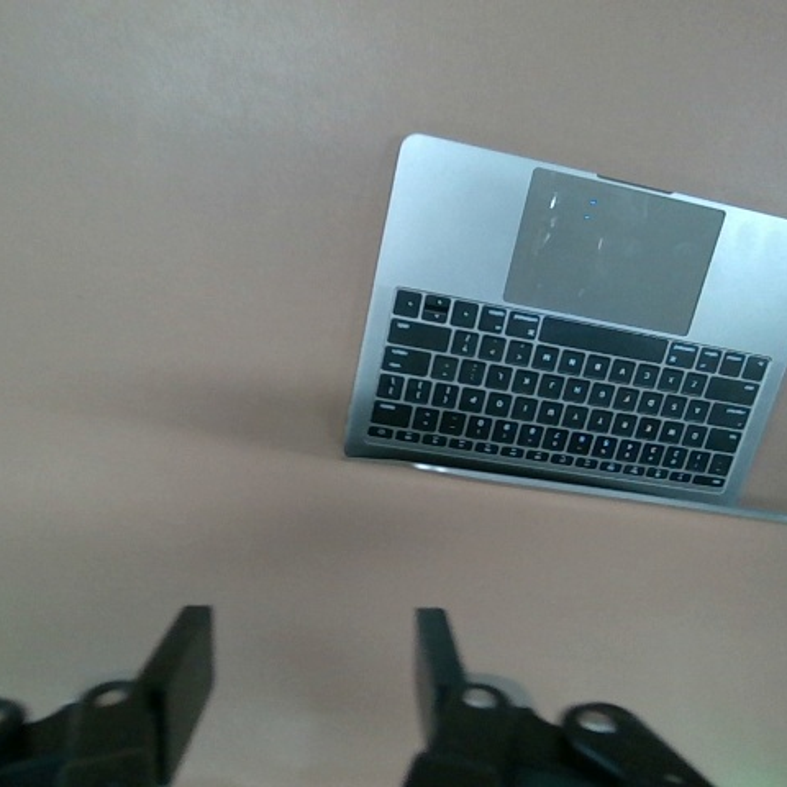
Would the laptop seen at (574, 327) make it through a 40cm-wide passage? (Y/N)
Y
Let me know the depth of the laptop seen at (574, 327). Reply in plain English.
Measured from the camera, the laptop seen at (574, 327) is 42cm away.
